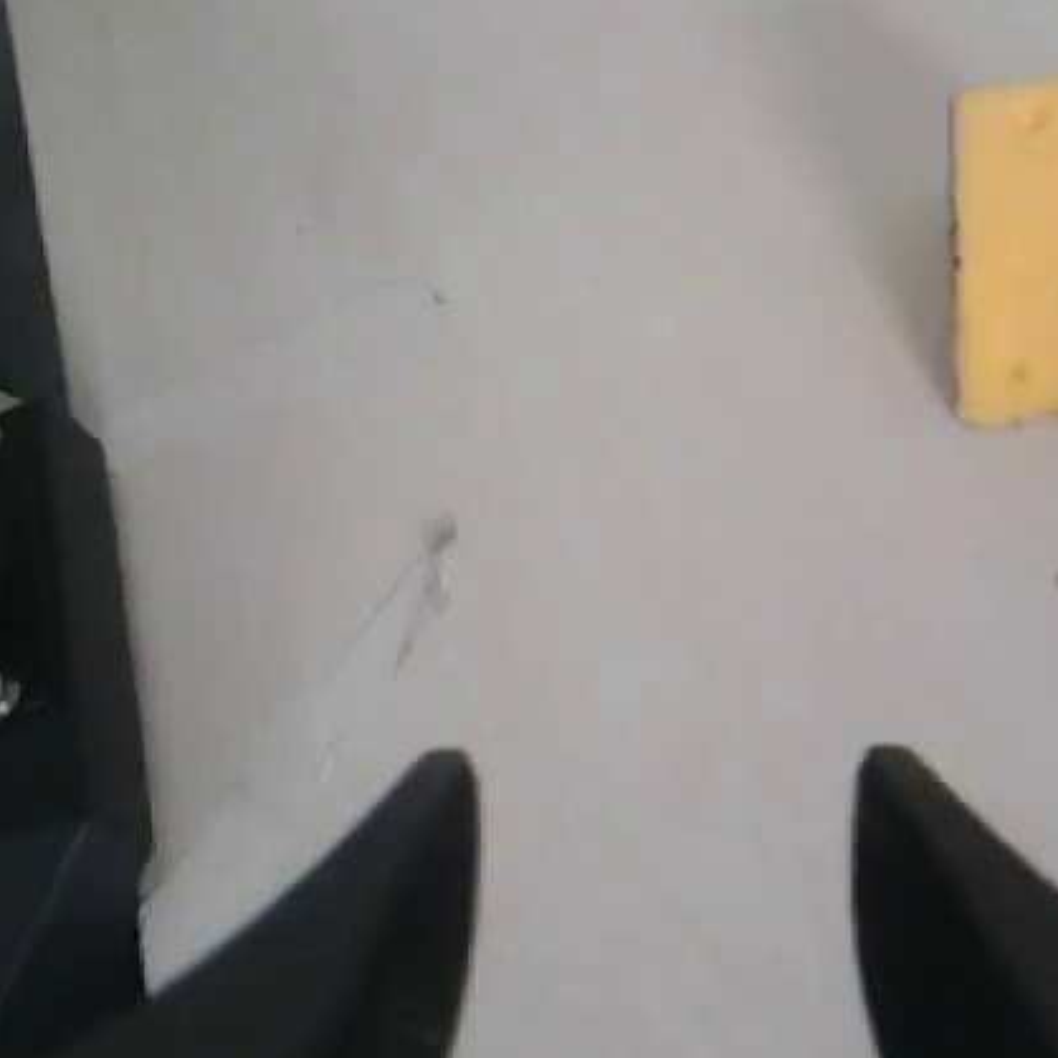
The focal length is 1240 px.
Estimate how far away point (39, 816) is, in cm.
27.5
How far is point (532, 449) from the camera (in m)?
0.321
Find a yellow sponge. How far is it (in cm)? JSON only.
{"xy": [1033, 254], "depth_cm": 26.4}
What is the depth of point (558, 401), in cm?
32.8
